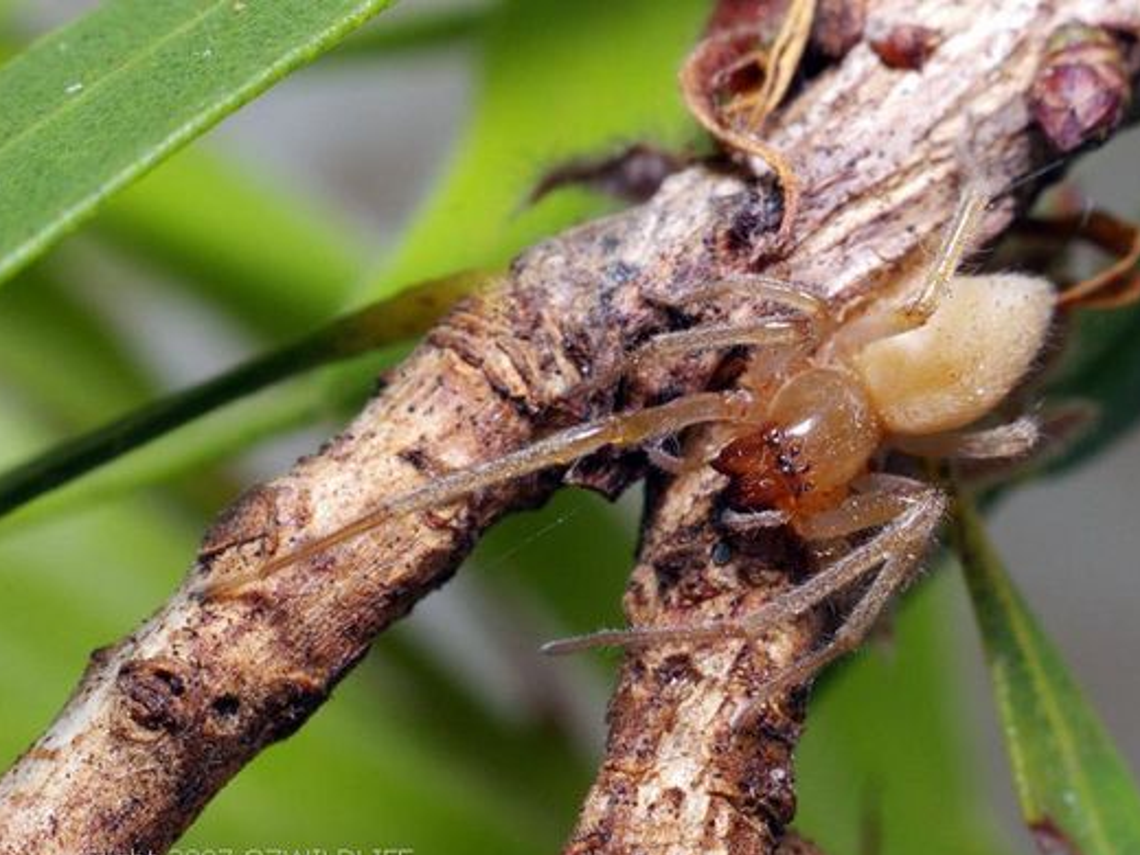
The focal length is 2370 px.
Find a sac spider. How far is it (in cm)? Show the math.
Position in the image: (816, 432)
Endpoints: (218, 597), (1132, 288)
Size in pixels = √((1132 - 218)² + (597 - 288)²) = 965 px
Physical size ≈ 2.0 cm
Distance = focal length × physical size / size in pixels = 2370 × 2.0 / 965 = 4.9 cm
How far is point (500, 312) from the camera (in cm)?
4.5
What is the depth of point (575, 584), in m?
0.07
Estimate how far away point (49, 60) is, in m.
0.04
